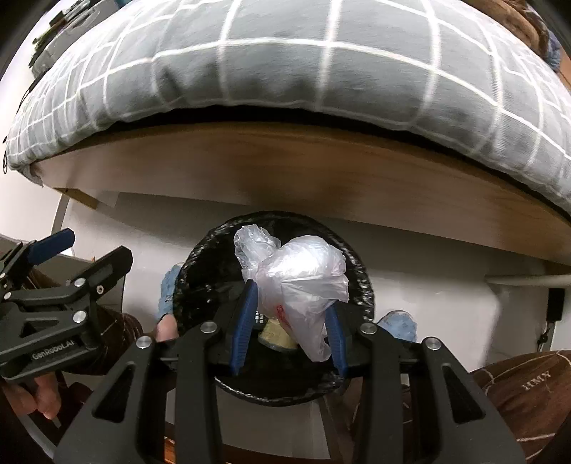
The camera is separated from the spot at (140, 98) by 0.093 metres.
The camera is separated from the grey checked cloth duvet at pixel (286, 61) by 0.076 metres.
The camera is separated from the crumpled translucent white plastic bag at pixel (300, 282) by 0.105 metres.
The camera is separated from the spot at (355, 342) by 0.071 metres.
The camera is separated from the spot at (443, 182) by 0.154 metres.
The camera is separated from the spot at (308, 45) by 0.070 metres.
